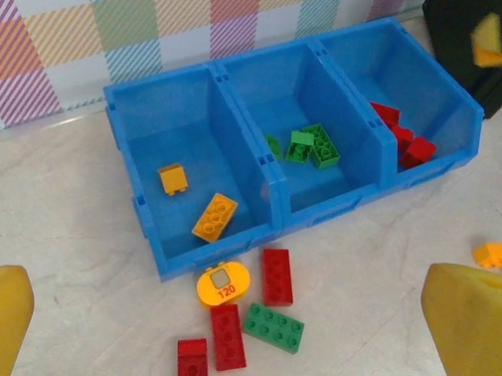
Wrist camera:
width of the bright blue three-compartment plastic tray, in inches? Answer in a sentence. Answer: The width of the bright blue three-compartment plastic tray is 9.8 inches.
From the camera, how far is the green brick at (266,325), in inches? Answer in a sentence. Answer: The depth of the green brick at (266,325) is 17.0 inches.
distance camera the bright blue three-compartment plastic tray
Answer in inches. Answer in a sentence. Answer: The bright blue three-compartment plastic tray has a depth from the camera of 24.0 inches.
What length does the green brick at (266,325) have, in inches? Answer in a sentence. Answer: A ruler laid along the green brick at (266,325) would read about 2.5 inches.
